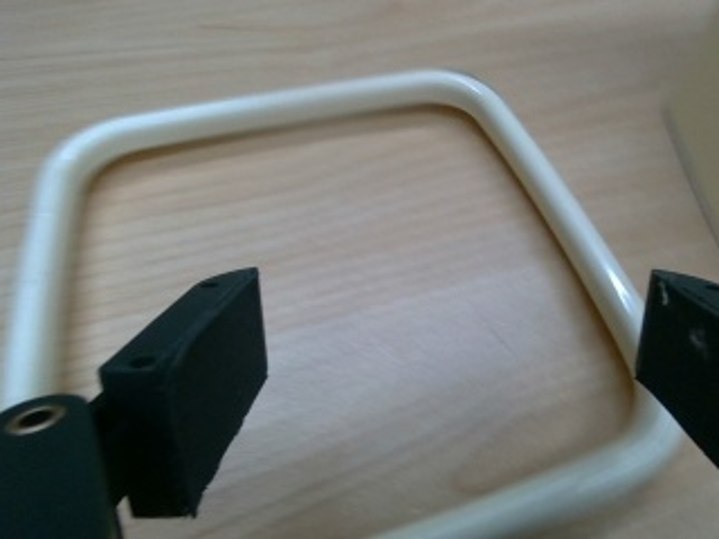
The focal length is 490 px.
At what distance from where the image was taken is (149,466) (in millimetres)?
70

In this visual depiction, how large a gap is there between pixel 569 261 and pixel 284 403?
0.322 feet

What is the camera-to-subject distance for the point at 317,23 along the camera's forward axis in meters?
0.238

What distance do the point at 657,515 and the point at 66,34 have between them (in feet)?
0.957

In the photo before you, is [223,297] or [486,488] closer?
[223,297]

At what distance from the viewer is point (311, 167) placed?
0.593 feet

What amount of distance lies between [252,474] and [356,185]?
0.100 meters

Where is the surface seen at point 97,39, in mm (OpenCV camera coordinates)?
(-118, -105, 232)

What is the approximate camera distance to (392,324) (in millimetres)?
143

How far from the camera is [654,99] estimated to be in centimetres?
20.0

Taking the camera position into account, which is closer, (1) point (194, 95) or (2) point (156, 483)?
(2) point (156, 483)

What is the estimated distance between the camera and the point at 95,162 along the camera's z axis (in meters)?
0.172

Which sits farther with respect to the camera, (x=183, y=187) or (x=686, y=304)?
(x=183, y=187)

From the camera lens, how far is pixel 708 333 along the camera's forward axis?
0.072 metres

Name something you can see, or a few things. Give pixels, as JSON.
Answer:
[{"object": "ring", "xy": [556, 203]}]

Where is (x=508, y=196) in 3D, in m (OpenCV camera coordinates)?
(0.053, -0.026, 0.170)

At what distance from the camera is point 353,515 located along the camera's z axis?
0.114 metres

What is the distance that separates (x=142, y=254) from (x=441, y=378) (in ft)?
0.332
